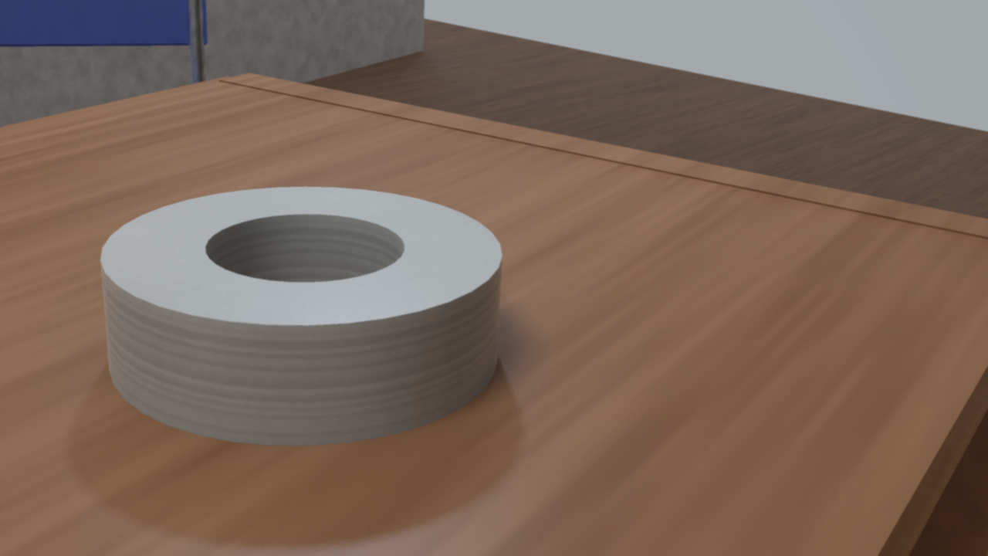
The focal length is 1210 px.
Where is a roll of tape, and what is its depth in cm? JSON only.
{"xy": [301, 336], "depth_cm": 16.8}
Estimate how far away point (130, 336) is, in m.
0.179
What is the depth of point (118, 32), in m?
2.206
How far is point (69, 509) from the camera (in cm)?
15.7
